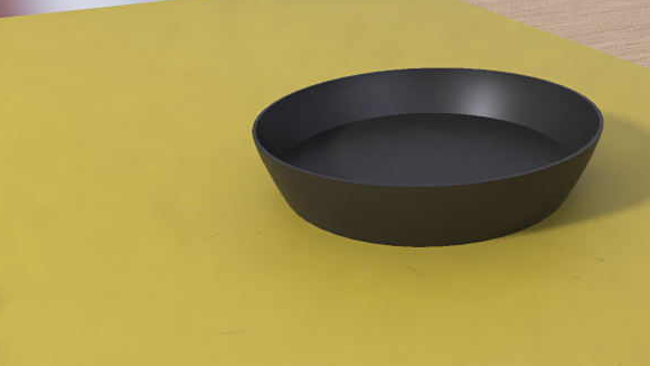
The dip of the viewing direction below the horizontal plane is 25°.
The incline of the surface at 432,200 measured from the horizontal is 75°.
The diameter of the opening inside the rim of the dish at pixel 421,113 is 140 millimeters.
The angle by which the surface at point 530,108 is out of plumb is 20°.
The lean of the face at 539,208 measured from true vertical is 22°.
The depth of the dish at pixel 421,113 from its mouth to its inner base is 22 millimeters.
